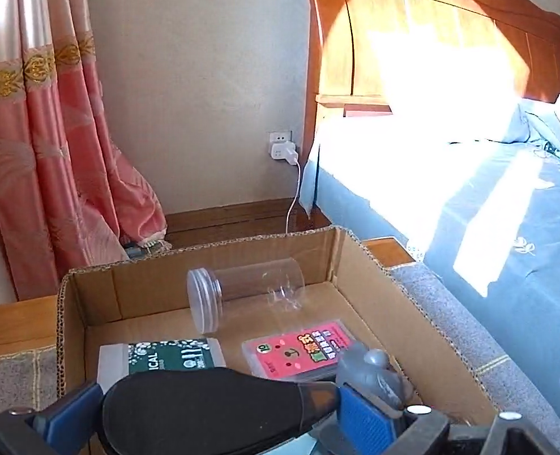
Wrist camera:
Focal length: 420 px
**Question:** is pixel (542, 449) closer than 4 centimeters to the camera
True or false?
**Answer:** False

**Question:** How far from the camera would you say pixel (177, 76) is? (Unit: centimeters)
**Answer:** 126.6 centimeters

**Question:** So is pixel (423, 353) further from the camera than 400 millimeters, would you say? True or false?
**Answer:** False

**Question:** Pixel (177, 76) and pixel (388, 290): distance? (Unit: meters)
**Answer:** 1.150 meters

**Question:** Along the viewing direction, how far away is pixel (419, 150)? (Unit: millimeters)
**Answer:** 1152 millimeters

